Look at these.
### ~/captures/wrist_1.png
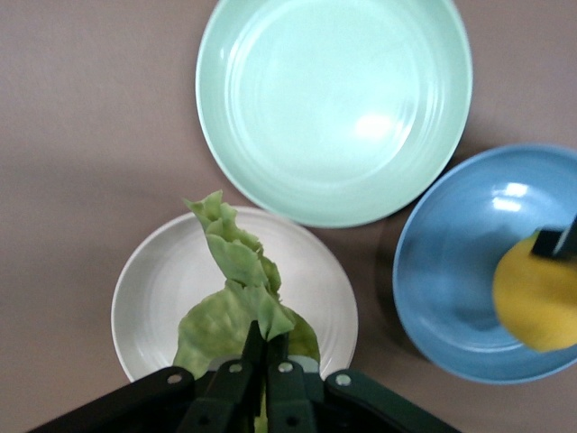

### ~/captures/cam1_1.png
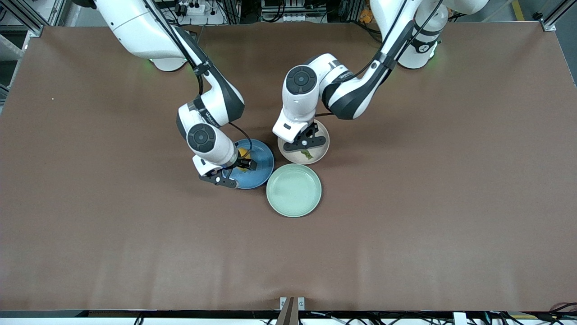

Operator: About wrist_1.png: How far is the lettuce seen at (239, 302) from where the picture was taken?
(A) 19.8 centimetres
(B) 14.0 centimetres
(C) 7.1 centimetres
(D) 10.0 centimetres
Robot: (B) 14.0 centimetres
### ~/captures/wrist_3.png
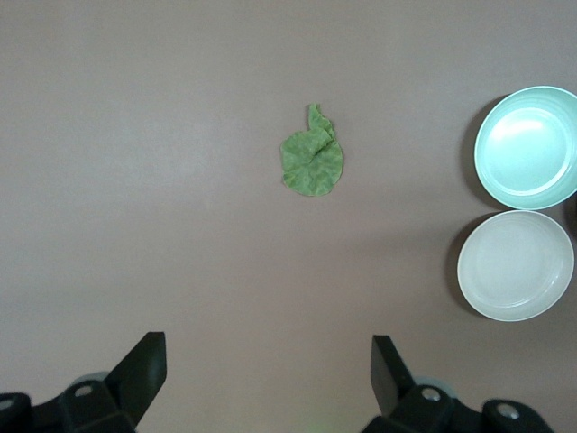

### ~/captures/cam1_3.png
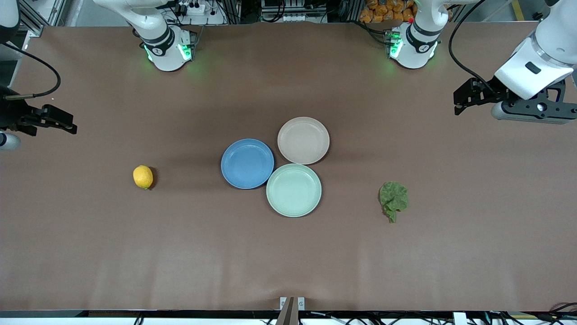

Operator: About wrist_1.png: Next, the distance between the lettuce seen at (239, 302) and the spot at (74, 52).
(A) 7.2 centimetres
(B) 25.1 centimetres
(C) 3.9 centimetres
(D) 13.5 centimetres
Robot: (B) 25.1 centimetres
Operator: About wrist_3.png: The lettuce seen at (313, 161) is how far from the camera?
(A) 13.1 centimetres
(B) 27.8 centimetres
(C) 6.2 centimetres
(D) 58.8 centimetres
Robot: (D) 58.8 centimetres
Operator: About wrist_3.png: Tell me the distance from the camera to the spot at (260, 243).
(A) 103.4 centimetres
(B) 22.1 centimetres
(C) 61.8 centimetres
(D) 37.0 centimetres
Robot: (C) 61.8 centimetres
